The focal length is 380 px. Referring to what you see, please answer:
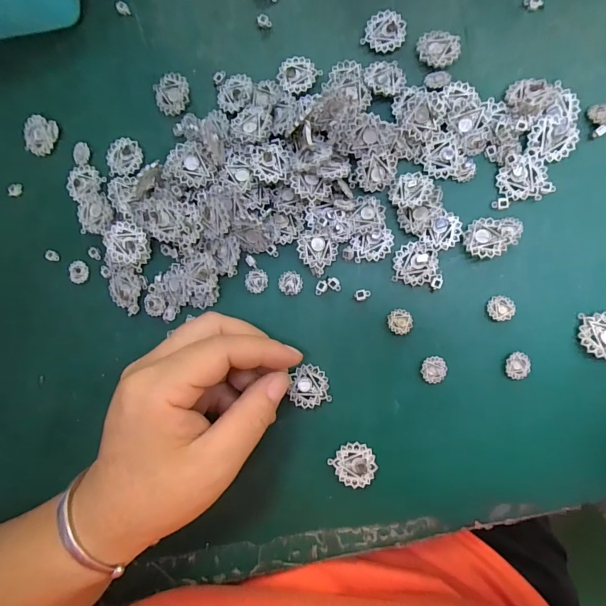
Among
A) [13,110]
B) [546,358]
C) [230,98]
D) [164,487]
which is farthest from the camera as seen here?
[13,110]

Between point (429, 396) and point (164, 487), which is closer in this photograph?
point (164, 487)

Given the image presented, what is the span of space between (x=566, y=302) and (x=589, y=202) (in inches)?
2.13

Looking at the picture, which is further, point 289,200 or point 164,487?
point 289,200

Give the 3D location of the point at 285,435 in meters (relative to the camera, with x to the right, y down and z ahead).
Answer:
(-0.010, 0.076, 0.220)

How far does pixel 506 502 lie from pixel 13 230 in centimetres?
33.5

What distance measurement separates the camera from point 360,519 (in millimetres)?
213

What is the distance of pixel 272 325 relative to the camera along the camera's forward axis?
0.224 metres

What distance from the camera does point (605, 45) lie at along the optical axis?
0.205 metres

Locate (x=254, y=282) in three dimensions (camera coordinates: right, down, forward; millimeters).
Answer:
(-28, -12, 225)

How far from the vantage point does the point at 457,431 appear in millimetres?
207

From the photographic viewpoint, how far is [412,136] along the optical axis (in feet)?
0.688

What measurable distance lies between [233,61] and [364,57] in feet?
0.256

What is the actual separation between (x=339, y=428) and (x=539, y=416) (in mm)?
106

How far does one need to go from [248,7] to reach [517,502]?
1.050 feet

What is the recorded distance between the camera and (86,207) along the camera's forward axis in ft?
0.756

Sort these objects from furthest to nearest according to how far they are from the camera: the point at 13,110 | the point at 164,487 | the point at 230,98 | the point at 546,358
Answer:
the point at 13,110, the point at 230,98, the point at 546,358, the point at 164,487

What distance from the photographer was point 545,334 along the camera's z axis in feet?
0.664

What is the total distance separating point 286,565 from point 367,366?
124 mm

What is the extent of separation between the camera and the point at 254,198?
0.221 meters

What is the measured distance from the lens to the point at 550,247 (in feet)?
0.670

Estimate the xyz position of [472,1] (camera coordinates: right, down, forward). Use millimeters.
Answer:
(95, -170, 216)

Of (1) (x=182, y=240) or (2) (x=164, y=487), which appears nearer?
(2) (x=164, y=487)
